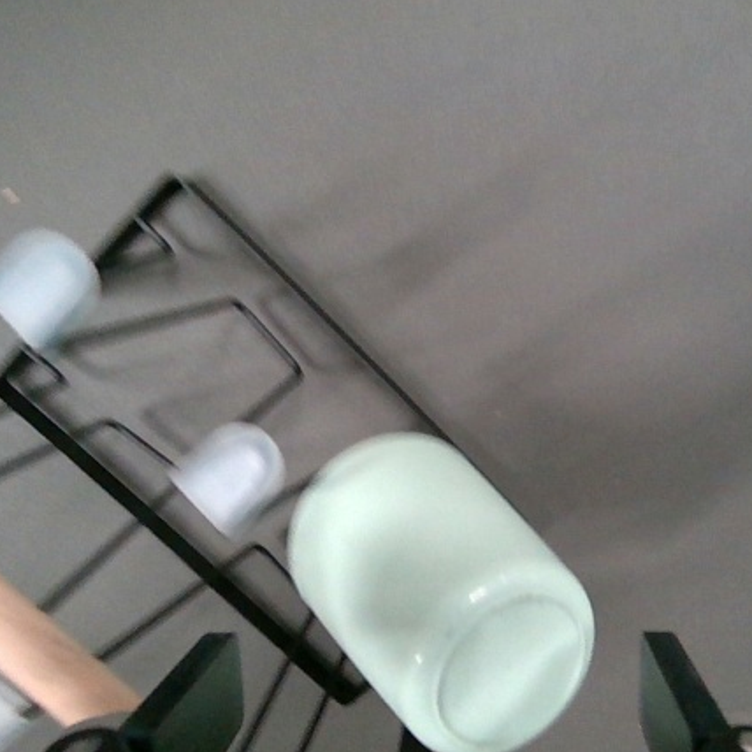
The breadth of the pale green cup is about 2.2 inches.
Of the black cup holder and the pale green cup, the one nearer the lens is the pale green cup.
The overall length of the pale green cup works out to 3.6 inches.
